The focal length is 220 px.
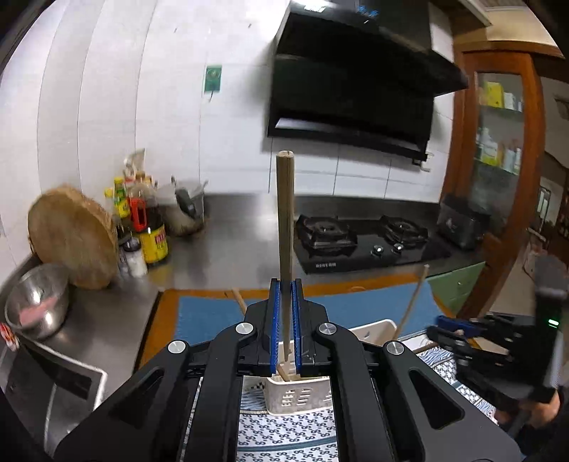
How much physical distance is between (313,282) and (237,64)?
0.932 meters

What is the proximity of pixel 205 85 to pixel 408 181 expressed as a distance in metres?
1.200

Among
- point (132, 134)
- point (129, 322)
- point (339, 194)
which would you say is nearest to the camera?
point (129, 322)

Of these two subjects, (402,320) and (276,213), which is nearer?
(402,320)

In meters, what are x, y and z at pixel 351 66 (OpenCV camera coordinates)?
(0.288, -0.725, 0.744)

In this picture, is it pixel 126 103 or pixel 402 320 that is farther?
pixel 126 103

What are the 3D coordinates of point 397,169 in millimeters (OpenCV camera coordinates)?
(628, -344, 1102)

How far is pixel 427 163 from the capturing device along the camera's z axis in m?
1.122

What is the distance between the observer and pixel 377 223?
1088 millimetres

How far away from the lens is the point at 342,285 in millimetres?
610

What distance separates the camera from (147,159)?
0.837m

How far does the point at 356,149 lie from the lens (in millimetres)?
1016

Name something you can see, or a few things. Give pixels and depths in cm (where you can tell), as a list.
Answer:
- chopstick [286, 213]
- holder [295, 394]: 21.9 cm

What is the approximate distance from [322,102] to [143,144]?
83.2 centimetres

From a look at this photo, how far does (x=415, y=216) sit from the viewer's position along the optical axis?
1.222m

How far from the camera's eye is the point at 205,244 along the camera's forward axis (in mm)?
776

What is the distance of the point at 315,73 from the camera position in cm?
74.7

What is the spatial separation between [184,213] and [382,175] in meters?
1.004
